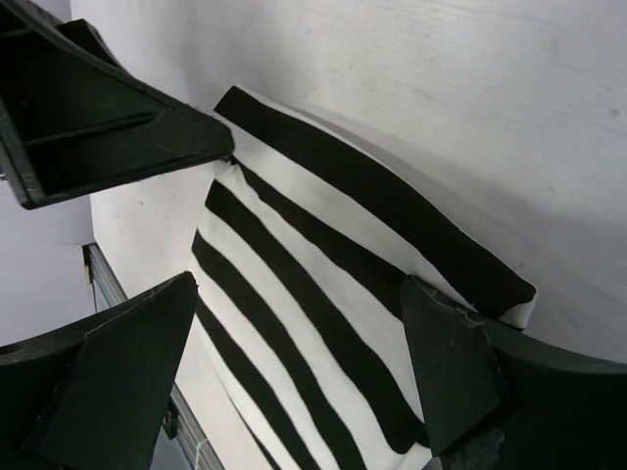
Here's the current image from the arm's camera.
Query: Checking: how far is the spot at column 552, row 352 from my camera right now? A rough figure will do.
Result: 75 mm.
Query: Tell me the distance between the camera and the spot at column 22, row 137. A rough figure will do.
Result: 145 mm.
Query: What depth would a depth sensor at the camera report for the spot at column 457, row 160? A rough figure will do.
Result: 147 mm.
